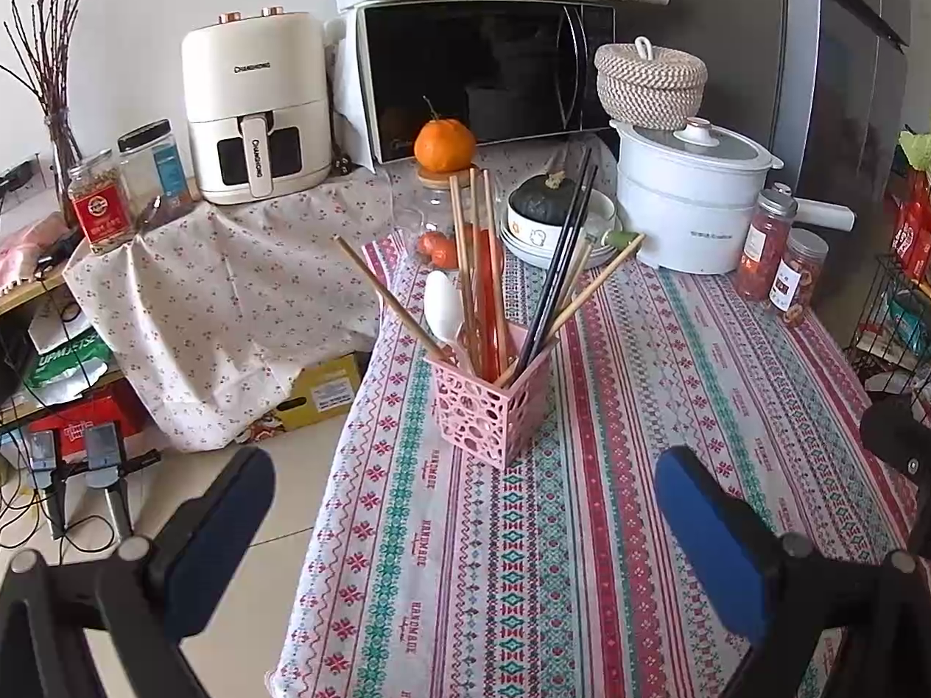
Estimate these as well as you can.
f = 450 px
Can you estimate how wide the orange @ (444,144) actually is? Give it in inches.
3.1in
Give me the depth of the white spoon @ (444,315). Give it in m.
0.334m
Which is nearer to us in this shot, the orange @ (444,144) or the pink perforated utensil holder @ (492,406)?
the pink perforated utensil holder
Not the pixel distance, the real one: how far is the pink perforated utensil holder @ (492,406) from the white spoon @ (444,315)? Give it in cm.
7.5cm
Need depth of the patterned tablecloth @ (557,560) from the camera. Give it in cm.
29.5cm
